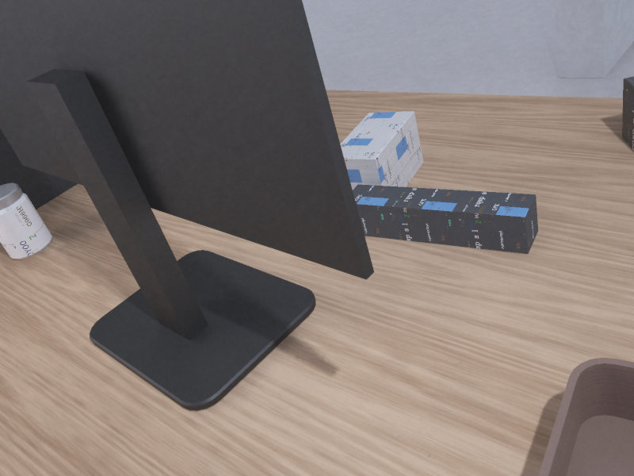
> Check the photo: how much farther is the box at (383, 150) than the point at (558, 437)?
Looks like 32.8 centimeters.
> How far apart are the box at (383, 150) and the monitor at (191, 151) in real space, point to point?
It comes to 31.1 centimeters.
> Compare the depth of the point at (267, 213) and the point at (89, 272); which is closer to the camera?
The point at (267, 213).
> Please report the distance between the lens and the monitor at (191, 151).
The depth is 41.6 centimeters.
